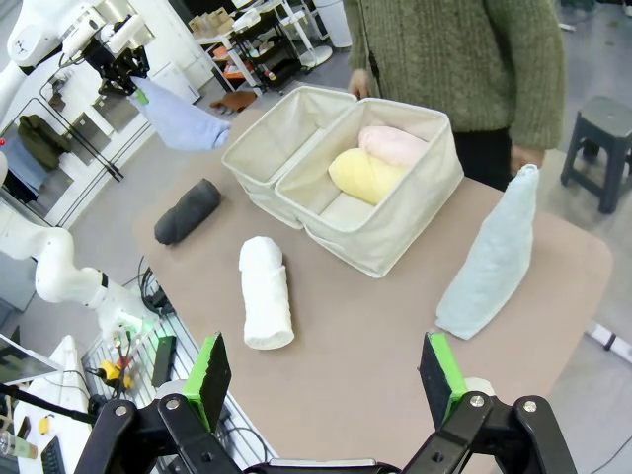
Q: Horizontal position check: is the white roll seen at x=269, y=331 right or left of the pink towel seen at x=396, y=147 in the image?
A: left
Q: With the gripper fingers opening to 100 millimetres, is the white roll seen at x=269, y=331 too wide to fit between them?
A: no
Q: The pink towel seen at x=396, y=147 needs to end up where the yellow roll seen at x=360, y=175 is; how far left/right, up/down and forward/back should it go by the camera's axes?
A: left: 69 millimetres / down: 54 millimetres / forward: 13 millimetres
